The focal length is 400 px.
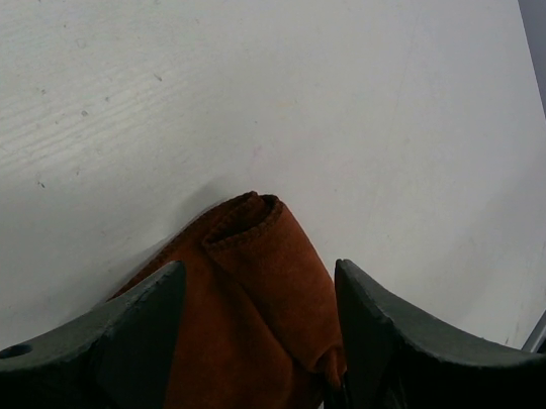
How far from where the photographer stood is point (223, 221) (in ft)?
0.737

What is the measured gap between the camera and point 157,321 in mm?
111

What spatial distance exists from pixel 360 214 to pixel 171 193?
0.148 m

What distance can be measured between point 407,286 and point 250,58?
22.6 cm

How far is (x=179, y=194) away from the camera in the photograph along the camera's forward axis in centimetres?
22.4

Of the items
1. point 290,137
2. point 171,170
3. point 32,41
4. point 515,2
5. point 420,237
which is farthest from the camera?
point 515,2

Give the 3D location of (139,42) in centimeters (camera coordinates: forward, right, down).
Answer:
(21.0, -7.2, -8.6)

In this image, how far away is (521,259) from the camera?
443 millimetres

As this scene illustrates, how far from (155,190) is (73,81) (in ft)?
0.219

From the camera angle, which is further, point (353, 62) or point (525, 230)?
point (525, 230)

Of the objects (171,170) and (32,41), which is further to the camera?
(171,170)

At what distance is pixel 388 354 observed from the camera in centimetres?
8.0

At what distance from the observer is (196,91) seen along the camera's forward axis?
228 millimetres

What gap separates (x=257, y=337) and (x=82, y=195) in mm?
128

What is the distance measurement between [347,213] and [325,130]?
64 mm

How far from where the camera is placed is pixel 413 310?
3.73 inches

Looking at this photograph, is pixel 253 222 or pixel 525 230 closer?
pixel 253 222

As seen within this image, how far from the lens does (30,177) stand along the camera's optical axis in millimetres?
186

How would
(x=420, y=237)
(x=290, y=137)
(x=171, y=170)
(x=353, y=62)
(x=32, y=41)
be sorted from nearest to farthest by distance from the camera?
(x=32, y=41) < (x=171, y=170) < (x=290, y=137) < (x=353, y=62) < (x=420, y=237)

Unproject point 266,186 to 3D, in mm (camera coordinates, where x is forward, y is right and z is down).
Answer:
(255, -4, -12)

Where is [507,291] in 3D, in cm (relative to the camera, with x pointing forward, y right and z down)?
(42.8, 25.9, 9.6)

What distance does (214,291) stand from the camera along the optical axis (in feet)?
0.750

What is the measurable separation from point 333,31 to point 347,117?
0.062 metres
